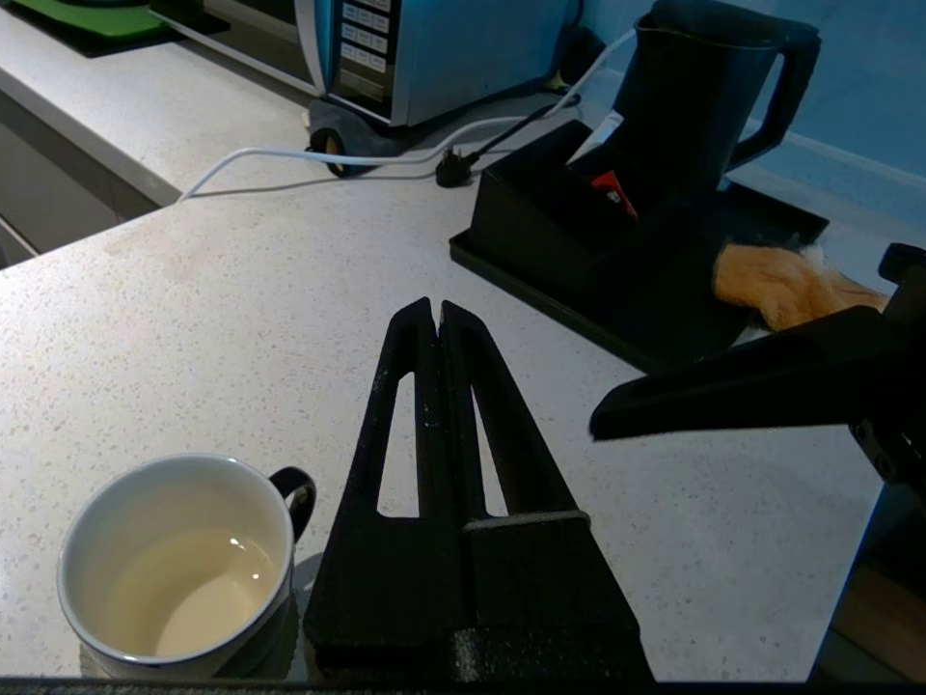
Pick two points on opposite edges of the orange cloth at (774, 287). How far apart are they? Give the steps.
Real span ≈ 14.9 cm
Endpoints: (713, 285), (881, 293)
Span in the image = √((881 - 713)² + (293 - 285)²) = 168 px
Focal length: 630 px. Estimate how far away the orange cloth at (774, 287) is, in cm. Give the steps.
Depth = focal length · real span / span in the image = 630 · 14.9 / 168 = 55.9 cm
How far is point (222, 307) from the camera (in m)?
0.50
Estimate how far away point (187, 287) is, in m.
0.51
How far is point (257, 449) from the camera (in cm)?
40.2
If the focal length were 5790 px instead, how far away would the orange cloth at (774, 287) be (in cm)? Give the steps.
Depth = focal length · real span / span in the image = 5790 · 14.9 / 168 = 513.5 cm
